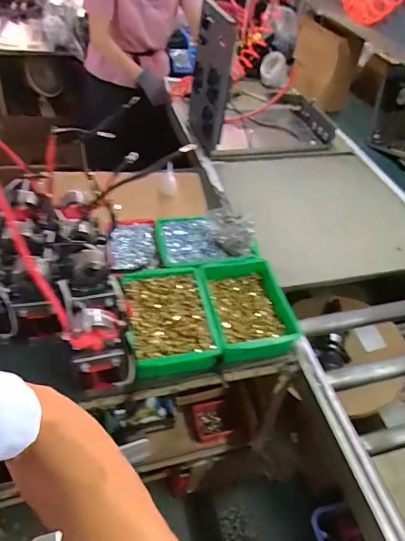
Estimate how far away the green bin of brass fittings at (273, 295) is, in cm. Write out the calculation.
Endpoints: (238, 257), (265, 358)
Actual span ≈ 24.1 cm
Apparent span = sqrt((265 - 238)^2 + (358 - 257)^2) = 105 px
Focal length ≈ 410 px
Distance = focal length * actual span / apparent span = 410 * 24.1 / 105 = 94.1 cm
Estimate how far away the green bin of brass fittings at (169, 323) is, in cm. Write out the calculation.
Endpoints: (162, 269), (180, 374)
Actual span ≈ 23.2 cm
Apparent span = sqrt((180 - 162)^2 + (374 - 269)^2) = 107 px
Distance = focal length * actual span / apparent span = 410 * 23.2 / 107 = 88.9 cm
